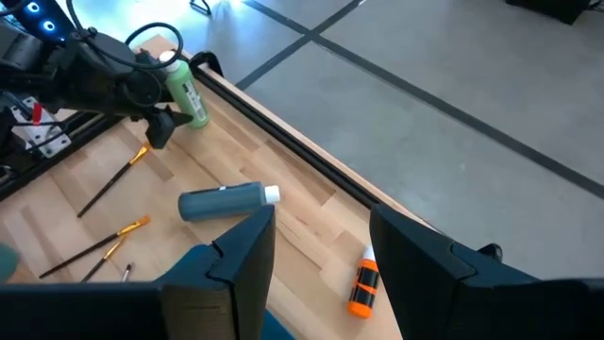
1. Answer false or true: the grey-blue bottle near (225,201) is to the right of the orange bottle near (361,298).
False.
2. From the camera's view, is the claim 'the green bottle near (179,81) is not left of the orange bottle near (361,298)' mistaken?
Yes.
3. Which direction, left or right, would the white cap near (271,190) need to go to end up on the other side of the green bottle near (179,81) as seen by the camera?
Left.
